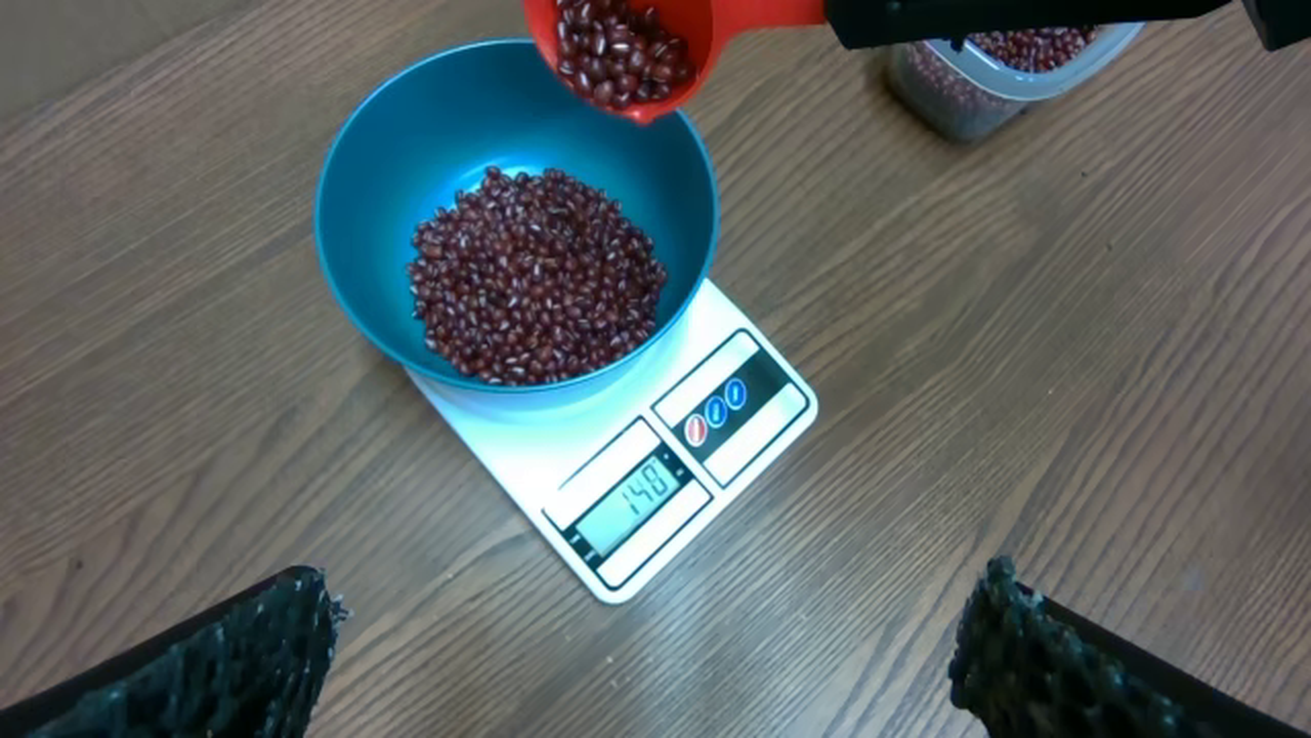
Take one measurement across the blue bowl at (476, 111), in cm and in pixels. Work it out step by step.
Real size ~ 16.5 cm
Edges: (337, 142), (685, 307)
Size in pixels = sqrt((685 - 337)**2 + (307 - 142)**2) = 385 px
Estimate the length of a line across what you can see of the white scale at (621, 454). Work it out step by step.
Real size ~ 15.1 cm
Edges: (510, 495), (733, 304)
Size in pixels = sqrt((733 - 510)**2 + (495 - 304)**2) = 294 px
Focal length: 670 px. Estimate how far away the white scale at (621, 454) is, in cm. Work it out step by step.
Distance from the camera = focal length * real size / size in pixels = 670 * 15.1 / 294 = 34.4 cm
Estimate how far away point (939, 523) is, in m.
0.35
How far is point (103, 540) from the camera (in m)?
0.32
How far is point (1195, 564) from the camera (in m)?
0.36
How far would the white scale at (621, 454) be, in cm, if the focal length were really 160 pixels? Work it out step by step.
Distance from the camera = focal length * real size / size in pixels = 160 * 15.1 / 294 = 8.2 cm
